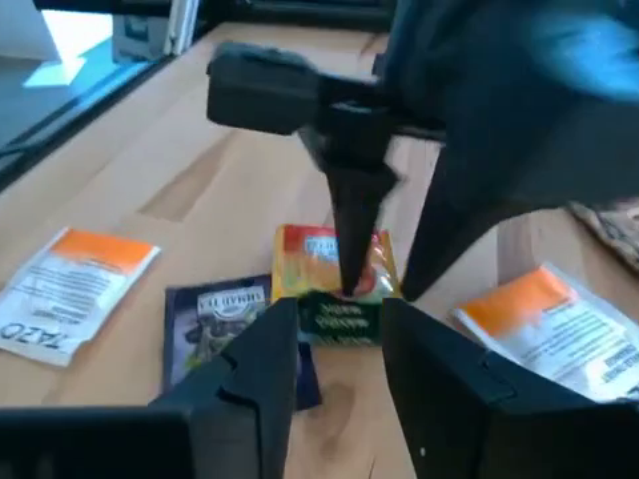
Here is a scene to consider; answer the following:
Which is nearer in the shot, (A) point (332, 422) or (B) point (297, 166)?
(A) point (332, 422)

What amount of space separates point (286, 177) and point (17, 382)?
186mm

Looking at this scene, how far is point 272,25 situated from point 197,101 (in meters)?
0.207

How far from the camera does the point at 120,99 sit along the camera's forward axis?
1.246ft

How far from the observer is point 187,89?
39.3 centimetres

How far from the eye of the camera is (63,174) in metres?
0.294

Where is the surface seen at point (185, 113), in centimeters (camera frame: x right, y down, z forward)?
(-11.3, -10.6, 35.8)

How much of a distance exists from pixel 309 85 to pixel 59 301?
0.165 m

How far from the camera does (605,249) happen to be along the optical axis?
0.781ft

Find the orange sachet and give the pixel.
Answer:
[329, 260]

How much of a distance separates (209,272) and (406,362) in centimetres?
16.0

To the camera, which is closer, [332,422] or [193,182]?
[332,422]

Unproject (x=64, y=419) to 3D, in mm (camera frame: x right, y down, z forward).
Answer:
(-20, 14, 33)

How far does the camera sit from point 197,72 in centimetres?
42.1

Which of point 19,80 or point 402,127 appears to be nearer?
point 402,127

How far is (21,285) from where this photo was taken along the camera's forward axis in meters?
0.215

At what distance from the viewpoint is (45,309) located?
0.670 feet

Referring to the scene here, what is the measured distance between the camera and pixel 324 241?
199 millimetres
